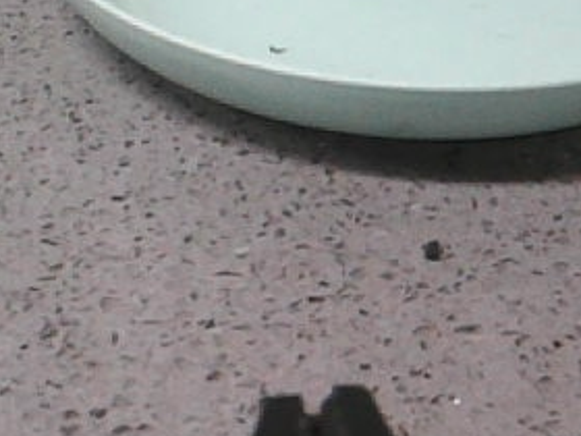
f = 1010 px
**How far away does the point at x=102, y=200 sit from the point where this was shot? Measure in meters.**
Seen from the camera, the point at x=102, y=200 lies at a depth of 0.215 m.

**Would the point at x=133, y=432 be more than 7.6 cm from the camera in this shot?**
Yep

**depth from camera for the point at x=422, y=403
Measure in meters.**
The point at x=422, y=403 has a depth from the camera of 0.175 m.

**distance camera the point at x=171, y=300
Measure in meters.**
Seen from the camera, the point at x=171, y=300 lies at a depth of 0.193 m.

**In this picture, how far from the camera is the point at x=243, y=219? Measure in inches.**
The depth of the point at x=243, y=219 is 8.3 in.

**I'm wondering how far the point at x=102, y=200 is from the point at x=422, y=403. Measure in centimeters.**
The straight-line distance between the point at x=422, y=403 and the point at x=102, y=200 is 8.2 cm.

